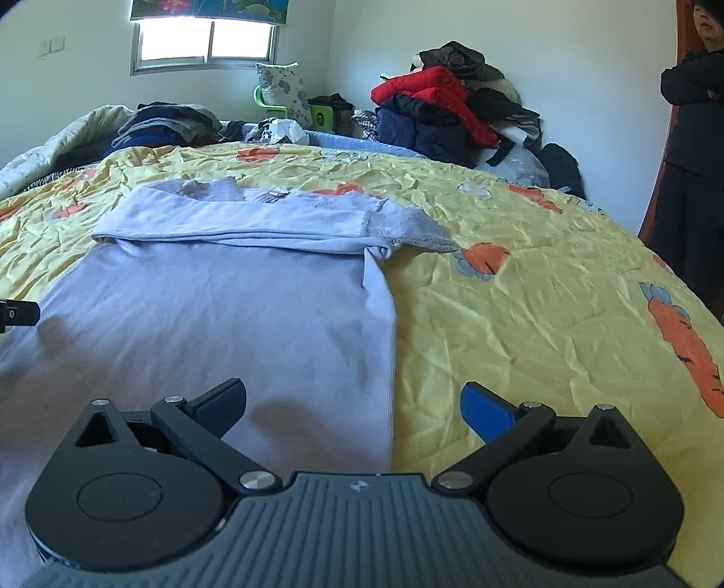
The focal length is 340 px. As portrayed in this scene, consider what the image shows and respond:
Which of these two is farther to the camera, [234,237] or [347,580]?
[234,237]

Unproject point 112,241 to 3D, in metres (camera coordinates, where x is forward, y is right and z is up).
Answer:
(0.278, -0.253, 0.063)

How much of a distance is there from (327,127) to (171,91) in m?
1.148

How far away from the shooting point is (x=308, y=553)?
37mm

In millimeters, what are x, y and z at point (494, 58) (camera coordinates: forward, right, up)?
(1563, 855, 1522)

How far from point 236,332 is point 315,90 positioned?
2.885 m

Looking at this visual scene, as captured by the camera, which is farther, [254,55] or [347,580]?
[254,55]

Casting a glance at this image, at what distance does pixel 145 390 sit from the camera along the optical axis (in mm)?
150

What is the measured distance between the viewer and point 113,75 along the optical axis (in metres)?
1.262

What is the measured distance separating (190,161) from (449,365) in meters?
0.593

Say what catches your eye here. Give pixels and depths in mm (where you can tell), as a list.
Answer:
- yellow quilt [521, 281]: 296 mm
- grey lace cuff [407, 226]

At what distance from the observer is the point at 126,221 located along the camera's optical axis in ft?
0.964

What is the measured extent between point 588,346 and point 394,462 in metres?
0.189

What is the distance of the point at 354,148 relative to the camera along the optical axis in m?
0.823

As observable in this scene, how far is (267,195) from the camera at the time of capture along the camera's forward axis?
1.326 ft

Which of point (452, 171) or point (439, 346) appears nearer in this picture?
point (439, 346)

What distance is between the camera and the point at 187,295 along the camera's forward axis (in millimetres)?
222

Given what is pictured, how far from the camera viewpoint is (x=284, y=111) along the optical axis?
6.123 ft
